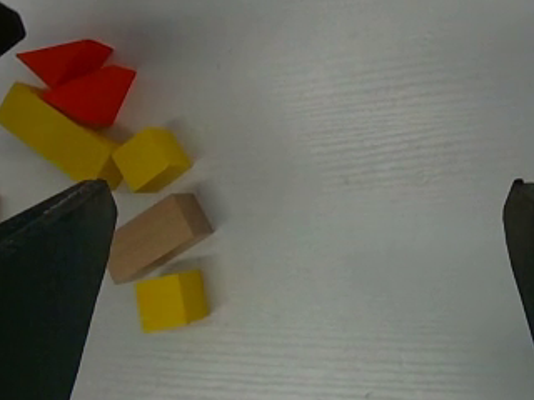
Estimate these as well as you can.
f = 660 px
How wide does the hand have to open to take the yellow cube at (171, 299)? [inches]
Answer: 1.3 in or so.
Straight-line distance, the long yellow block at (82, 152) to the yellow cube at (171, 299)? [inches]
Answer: About 3.5 in, straight-line.
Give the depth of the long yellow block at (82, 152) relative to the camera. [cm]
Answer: 34.0 cm, roughly.
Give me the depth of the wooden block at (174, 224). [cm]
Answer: Somewhere near 32.1 cm.
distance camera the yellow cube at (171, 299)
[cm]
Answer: About 31.5 cm.
